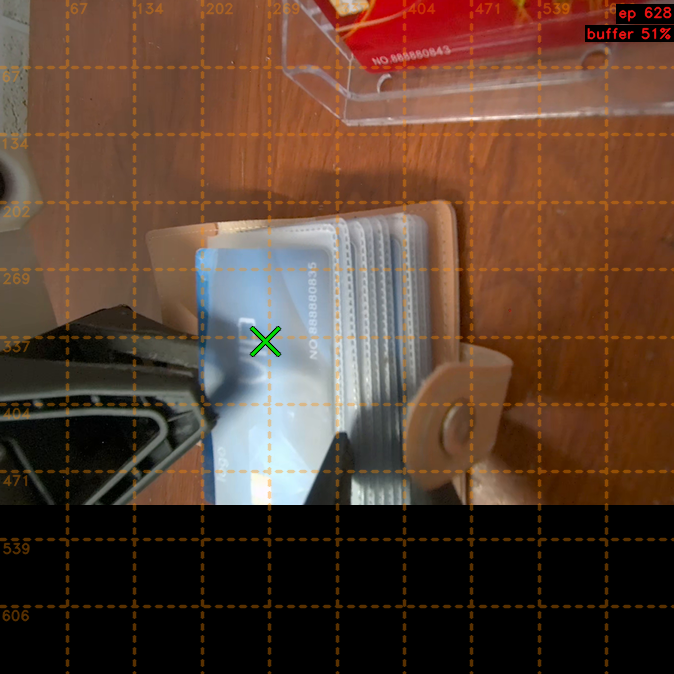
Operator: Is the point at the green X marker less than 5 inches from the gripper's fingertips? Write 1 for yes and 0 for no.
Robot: 1
